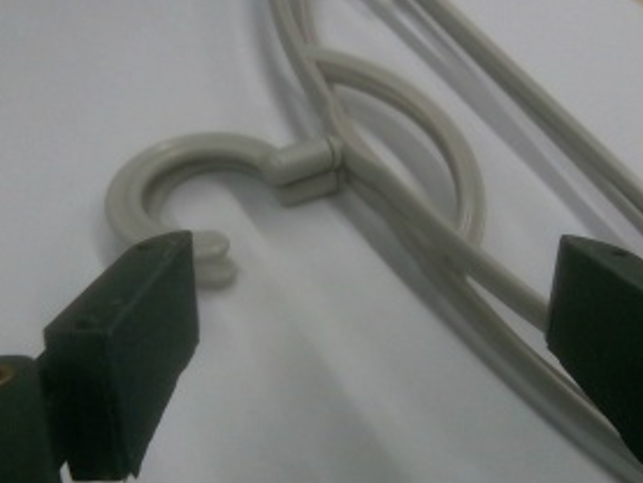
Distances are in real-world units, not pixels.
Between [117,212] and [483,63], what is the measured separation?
20.1 centimetres

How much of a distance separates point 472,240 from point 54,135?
0.549 ft

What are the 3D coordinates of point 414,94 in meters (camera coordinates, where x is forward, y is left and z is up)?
(0.218, -0.041, 0.064)

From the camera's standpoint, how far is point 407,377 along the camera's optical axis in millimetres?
165

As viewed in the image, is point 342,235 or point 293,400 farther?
point 342,235

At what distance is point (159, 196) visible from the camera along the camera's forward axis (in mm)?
188

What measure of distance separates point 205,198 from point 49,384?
0.13m

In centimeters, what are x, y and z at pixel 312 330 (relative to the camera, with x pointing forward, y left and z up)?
(17.0, 0.3, -3.0)

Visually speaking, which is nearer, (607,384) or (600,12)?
(607,384)

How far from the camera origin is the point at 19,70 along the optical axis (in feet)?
0.72

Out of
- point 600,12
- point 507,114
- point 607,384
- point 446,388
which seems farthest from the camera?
point 600,12

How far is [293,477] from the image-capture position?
5.67 inches

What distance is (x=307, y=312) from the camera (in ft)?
0.57

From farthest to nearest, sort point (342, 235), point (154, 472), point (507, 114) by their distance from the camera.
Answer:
point (507, 114) > point (342, 235) > point (154, 472)

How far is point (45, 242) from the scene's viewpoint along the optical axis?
17.4cm

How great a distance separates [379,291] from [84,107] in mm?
145

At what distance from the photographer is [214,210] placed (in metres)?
0.19

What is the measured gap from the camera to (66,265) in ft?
0.56

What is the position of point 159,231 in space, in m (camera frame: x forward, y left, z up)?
(0.171, 0.055, 0.004)

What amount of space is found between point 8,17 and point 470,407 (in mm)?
264

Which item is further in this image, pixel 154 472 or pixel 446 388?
pixel 446 388

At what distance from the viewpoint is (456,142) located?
20.5cm
